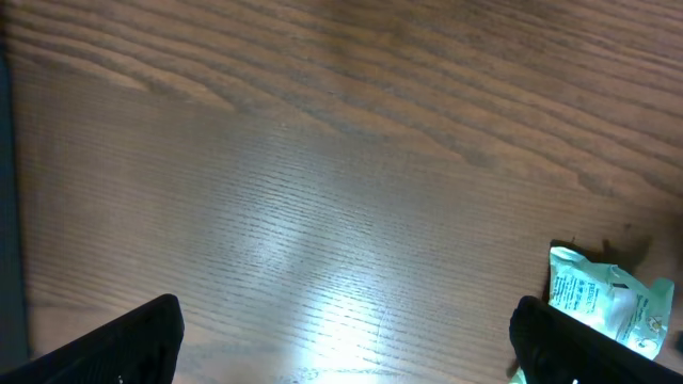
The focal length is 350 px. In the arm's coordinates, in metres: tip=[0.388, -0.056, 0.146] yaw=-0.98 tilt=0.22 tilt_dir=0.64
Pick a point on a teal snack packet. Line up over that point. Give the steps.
Teal snack packet: at (599, 294)
Going straight down, the gripper lands at: (343, 187)
Gap right in the picture ≈ 0.170 m
Gap up in the picture ≈ -0.063 m
Picture right, in the arm's axes = (cos(yaw), sin(yaw)) = (cos(-0.98), sin(-0.98)) = (0.557, -0.830)
Picture up, in the arm's axes = (-sin(yaw), cos(yaw)) = (0.830, 0.557)
Move = gap right × picture right + gap up × picture up = 0.170 × (0.557, -0.830) + (-0.063) × (0.830, 0.557) = (0.042, -0.176) m
New position = tip + move = (0.388, -0.056) + (0.042, -0.176) = (0.430, -0.232) m
Length of the move = √(0.042² + (-0.176)²) = 0.181 m
Lined up to begin with (within 0.02 m)? 0.181 ≥ 0.02, so no
